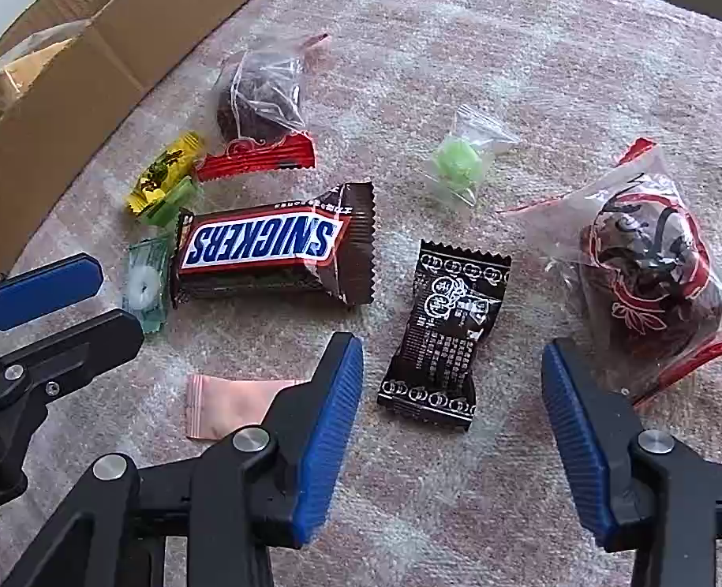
(1) How far does the camera sit from the black printed sachet @ <447, 333>? Answer in centimeters. Answer in a sentence.
Solution: The black printed sachet @ <447, 333> appears at a camera distance of 13.4 cm.
(2) From where this photo was taken, how far away is the point at <644, 40>? Answer in centimeters. Answer in a sentence.
Solution: Looking through the camera, the point at <644, 40> is about 15.4 cm away.
(3) Can you tell how far the point at <475, 136> is from the camera? Answer in centimeters. Answer in a sentence.
Solution: The picture puts the point at <475, 136> at a depth of 16.2 cm.
(4) Along the viewing direction, how far away is the point at <424, 305>? Answer in centimeters. Answer in a sentence.
Solution: Looking through the camera, the point at <424, 305> is about 13.8 cm away.
(5) The point at <473, 4> is how far from the camera? Answer in centimeters. Answer in a sentence.
Solution: The estimated depth of the point at <473, 4> from the camera is 19.0 cm.
(6) The point at <530, 446> or the point at <138, 263>: which one is farther away from the camera? Answer in a sentence.
Solution: Looking at the point at <530, 446> and the point at <138, 263>, the one further back is the point at <138, 263>.
(7) Checking: how far is the point at <348, 80> from my camera right now? Answer in centimeters. Answer in a sentence.
Solution: Along the camera's viewing axis, the point at <348, 80> is 19.4 cm out.
